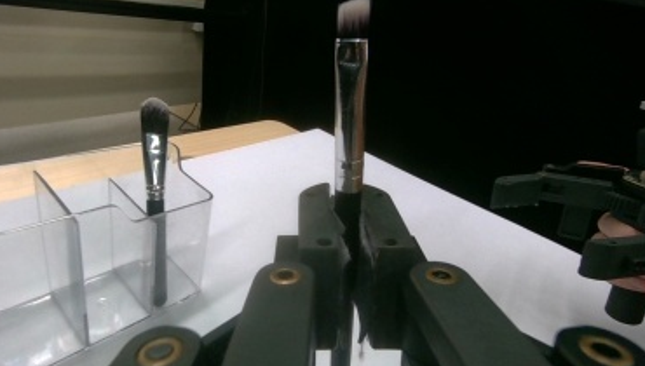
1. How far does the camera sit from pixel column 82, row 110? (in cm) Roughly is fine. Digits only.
138
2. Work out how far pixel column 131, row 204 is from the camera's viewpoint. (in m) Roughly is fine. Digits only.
0.23
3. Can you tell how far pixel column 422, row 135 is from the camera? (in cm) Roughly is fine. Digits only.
105
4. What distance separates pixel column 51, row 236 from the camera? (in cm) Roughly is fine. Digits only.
17
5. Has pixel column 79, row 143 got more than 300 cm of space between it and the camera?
No
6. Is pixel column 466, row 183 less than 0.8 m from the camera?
No
